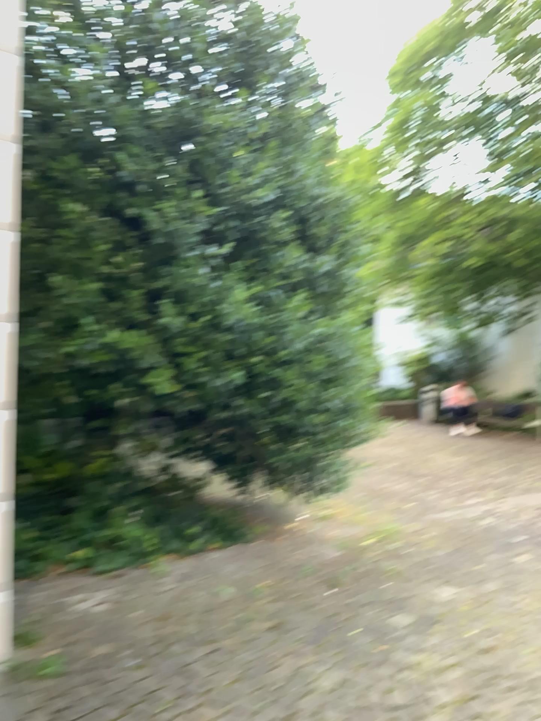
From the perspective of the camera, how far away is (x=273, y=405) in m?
4.01

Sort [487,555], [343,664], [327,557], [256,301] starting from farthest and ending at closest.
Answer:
[487,555]
[327,557]
[256,301]
[343,664]

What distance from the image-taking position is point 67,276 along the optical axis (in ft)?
11.2

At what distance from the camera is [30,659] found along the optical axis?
2.57 metres

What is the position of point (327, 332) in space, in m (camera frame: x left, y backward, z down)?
(-0.38, -4.02, -0.13)

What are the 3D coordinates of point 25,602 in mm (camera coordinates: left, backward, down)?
(1262, -3123, 1294)

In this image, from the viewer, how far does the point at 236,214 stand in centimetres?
376

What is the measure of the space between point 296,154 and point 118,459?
2.50 meters

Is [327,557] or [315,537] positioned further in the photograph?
[315,537]

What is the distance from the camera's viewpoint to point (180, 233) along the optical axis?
10.7 feet

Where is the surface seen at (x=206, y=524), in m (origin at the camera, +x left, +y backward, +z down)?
(0.48, -4.55, 1.29)

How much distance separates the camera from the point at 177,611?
3.14 m

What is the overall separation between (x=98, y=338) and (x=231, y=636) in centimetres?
170

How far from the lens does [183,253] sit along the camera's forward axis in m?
3.37

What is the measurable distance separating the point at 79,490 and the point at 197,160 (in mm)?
2435

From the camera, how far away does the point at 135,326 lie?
136 inches

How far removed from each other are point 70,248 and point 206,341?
927 mm

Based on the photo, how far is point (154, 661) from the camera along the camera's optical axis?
260cm

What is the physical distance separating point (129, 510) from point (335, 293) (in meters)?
2.17

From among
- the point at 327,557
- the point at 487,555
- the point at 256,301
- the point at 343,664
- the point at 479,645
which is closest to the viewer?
the point at 343,664

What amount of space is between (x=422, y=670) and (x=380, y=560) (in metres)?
1.51

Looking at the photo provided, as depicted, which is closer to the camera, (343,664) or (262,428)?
(343,664)
